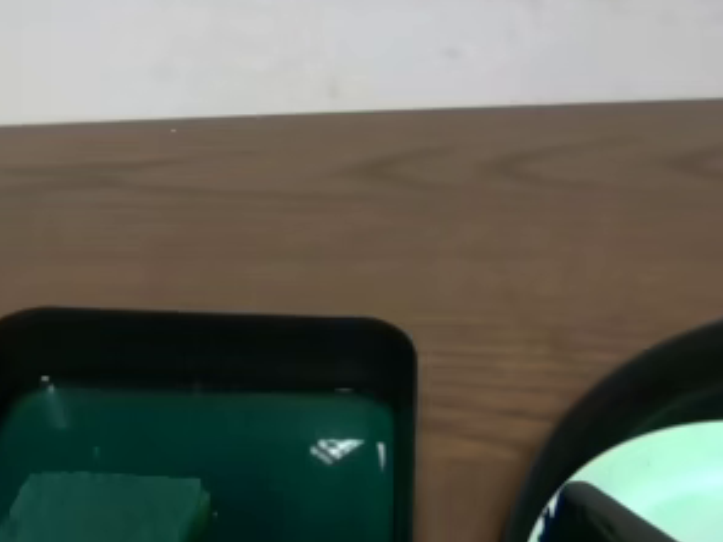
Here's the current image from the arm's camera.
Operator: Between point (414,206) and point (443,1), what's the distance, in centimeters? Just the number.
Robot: 16.7
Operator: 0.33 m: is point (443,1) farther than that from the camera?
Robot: Yes.
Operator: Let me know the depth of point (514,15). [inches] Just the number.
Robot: 22.3
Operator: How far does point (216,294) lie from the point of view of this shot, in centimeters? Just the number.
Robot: 42.1
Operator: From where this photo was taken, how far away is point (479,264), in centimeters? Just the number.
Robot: 43.6
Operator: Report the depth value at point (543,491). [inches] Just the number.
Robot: 11.2
